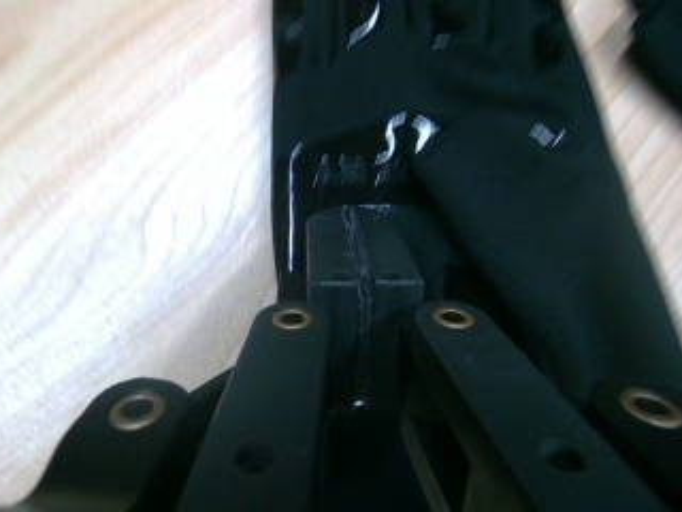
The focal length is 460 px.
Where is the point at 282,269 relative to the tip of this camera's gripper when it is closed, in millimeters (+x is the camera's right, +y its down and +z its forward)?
(-19, -3, 2)

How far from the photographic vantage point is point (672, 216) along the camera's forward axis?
0.141 meters

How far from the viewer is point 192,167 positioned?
126mm

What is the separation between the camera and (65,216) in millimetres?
118

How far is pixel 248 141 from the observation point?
13.1cm

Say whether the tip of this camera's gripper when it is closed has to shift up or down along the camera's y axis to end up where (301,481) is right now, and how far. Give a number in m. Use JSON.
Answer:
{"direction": "down", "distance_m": 0.017}

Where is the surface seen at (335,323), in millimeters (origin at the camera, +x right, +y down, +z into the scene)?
(-1, 12, 85)

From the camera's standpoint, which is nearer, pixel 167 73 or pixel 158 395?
pixel 158 395

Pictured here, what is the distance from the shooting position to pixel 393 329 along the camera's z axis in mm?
86

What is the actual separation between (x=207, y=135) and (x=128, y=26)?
0.047 metres

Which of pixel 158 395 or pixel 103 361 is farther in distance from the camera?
pixel 103 361

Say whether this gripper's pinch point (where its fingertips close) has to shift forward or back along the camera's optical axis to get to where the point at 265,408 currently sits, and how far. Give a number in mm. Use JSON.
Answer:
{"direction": "back", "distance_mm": 56}

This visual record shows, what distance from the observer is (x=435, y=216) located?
0.399ft

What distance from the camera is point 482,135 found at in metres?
0.131

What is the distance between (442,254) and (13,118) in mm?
124

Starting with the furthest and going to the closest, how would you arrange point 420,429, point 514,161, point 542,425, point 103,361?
point 514,161, point 103,361, point 420,429, point 542,425

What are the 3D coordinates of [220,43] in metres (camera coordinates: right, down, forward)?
(-0.038, -0.066, 0.141)

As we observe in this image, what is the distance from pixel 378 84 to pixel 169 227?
0.232 feet

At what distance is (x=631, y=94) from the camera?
0.155 m

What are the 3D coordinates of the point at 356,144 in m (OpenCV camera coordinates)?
(0.004, -0.030, 0.123)

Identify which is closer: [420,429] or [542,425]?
[542,425]

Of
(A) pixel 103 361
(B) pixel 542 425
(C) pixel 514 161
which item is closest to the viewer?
(B) pixel 542 425

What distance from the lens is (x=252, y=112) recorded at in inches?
5.29

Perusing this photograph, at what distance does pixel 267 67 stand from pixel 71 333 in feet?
0.304

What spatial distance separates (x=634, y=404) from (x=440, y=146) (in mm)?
82

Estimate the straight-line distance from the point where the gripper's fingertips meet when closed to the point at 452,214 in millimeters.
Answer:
30

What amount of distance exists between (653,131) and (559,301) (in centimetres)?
8.0
